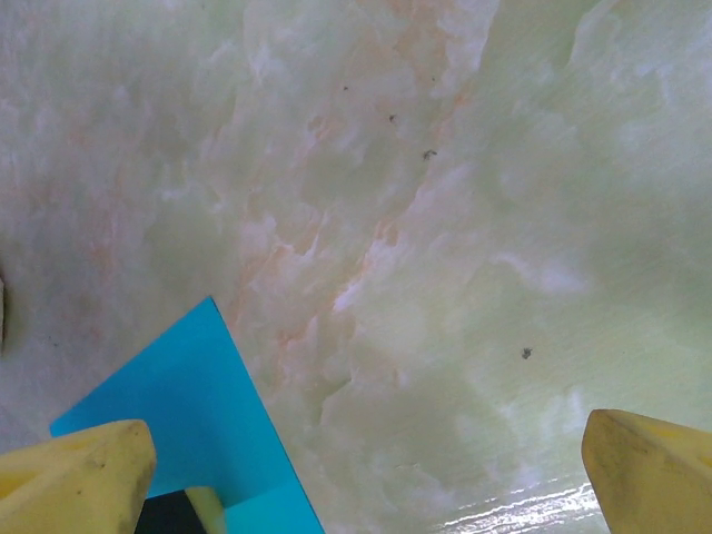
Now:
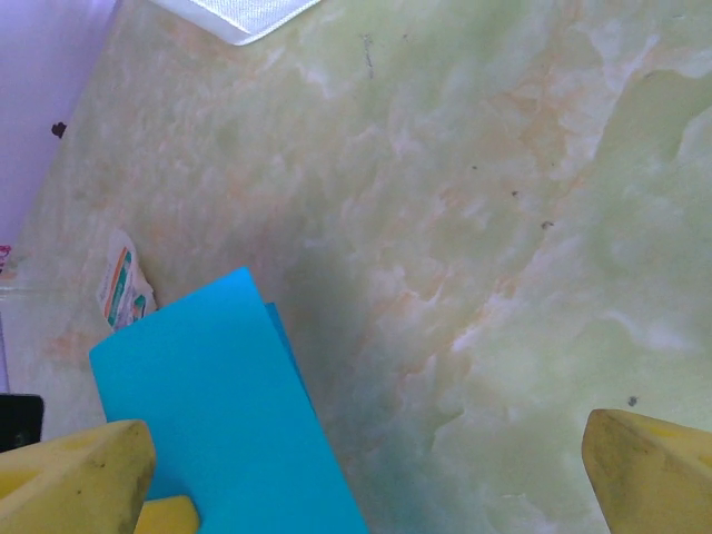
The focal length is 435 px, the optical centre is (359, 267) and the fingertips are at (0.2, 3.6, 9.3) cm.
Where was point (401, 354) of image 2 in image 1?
[279, 319]
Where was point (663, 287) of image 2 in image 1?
[557, 221]
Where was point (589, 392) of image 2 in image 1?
[482, 347]
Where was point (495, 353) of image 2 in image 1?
[380, 310]
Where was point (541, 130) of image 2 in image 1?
[418, 36]
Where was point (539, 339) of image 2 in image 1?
[426, 291]
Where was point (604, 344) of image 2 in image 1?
[496, 291]
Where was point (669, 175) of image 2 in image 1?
[561, 85]
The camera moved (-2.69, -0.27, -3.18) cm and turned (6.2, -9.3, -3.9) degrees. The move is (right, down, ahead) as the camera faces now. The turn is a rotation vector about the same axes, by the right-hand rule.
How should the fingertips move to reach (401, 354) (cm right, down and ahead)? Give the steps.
Same point in image 1: (279, 319)
Lens distortion: small
Corrected for the turn = (279, 319) rotated by (-6.2, 9.3, 3.9) degrees = (345, 363)
Disparity in x = 345 - 401 = -56 px
Pixels from centre = 345 - 359 = -14 px
Depth = (focal length · move right - pixels from centre · move ahead) / disparity = (435 · (-2.69) - (-14) · (-3.18)) / (-56) = (-1170.15 - 44.52) / (-56) = -1214.67 / (-56) = 21.7 cm
Right of the camera = (x - centre x) · depth / focal length = (401 - 359) · 21.7 / 435 = 2.1 cm
Down from the camera = (y - centre y) · depth / focal length = (354 - 267) · 21.7 / 435 = 4.3 cm
From the fingertips = (right, down, depth) - fingertips = (2.1, 4.3, 21.7) - (0.2, 3.6, 9.3) = (1.9, 0.7, 12.4) cm
Between the fingers? no
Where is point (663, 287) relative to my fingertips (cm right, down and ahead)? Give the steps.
Same point in image 1: (557, 221)
Lens distortion: small, but the point shifts too little to triangulate reliably
Estimated depth ≈ 15.0 cm
Right of the camera ≈ 10.7 cm
Down from the camera ≈ 0.7 cm
From the fingertips = (right, down, depth) - fingertips = (10.7, 0.7, 15.0) - (0.2, 3.6, 9.3) = (10.5, -2.9, 5.7) cm
Between the fingers? no
